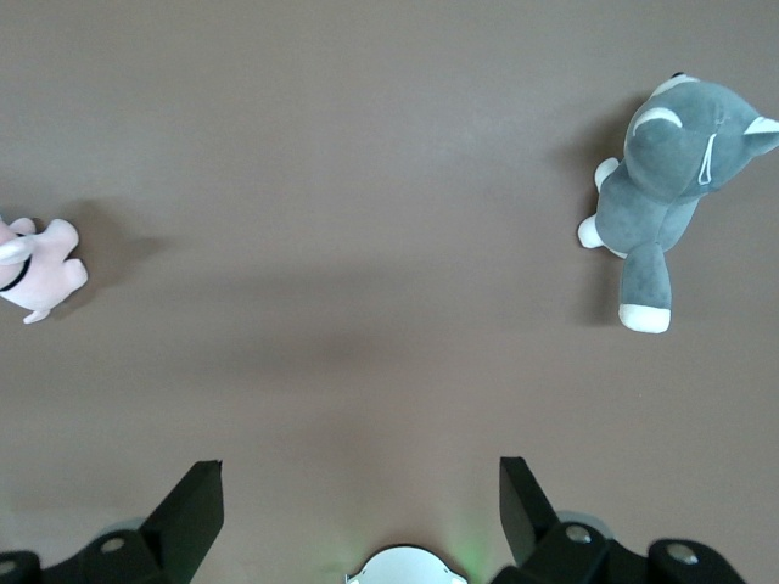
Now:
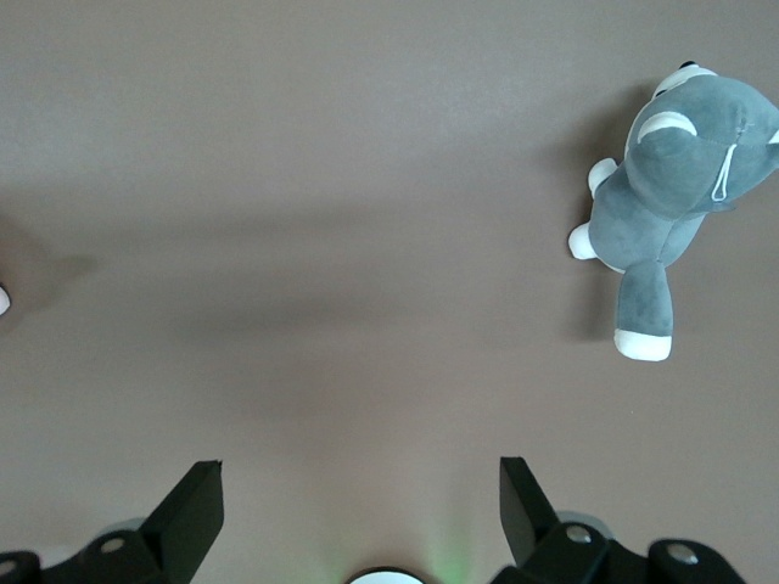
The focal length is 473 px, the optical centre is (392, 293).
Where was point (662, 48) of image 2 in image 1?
[657, 64]
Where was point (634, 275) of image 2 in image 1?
[635, 256]
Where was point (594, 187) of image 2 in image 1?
[600, 183]
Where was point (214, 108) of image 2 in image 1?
[273, 113]
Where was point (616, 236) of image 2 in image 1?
[619, 222]
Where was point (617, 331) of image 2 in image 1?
[621, 306]
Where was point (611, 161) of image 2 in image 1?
[614, 160]
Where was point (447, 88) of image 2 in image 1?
[471, 97]
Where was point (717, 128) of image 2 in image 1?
[699, 120]
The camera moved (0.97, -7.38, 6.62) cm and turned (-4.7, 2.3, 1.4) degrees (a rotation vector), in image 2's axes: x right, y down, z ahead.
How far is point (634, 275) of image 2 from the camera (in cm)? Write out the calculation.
Match in image 1: (635, 256)
Lens distortion: small
Corrected for the turn = (635, 256) rotated by (4.7, -2.3, -1.4) degrees = (612, 212)
Disparity in y = 212 - 275 = -63 px
Pixels from centre = 212 - 293 = -81 px
Depth = (focal length × move down - pixels from centre × move ahead) / disparity = (473 × (-7.38) - (-81) × 6.62) / (-63) = (-3490.74 - (-536.22)) / (-63) = -2954.52 / (-63) = 46.9 cm
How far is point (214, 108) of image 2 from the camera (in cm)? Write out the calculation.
Match in image 1: (273, 113)
Lens distortion: small
Corrected for the turn = (273, 113) rotated by (4.7, -2.3, -1.4) degrees = (243, 68)
Disparity in y = 68 - 108 = -40 px
Pixels from centre = 68 - 293 = -225 px
Depth = (focal length × move down - pixels from centre × move ahead) / disparity = (473 × (-7.38) - (-225) × 6.62) / (-40) = (-3490.74 - (-1489.5)) / (-40) = -2001.24 / (-40) = 50.0 cm
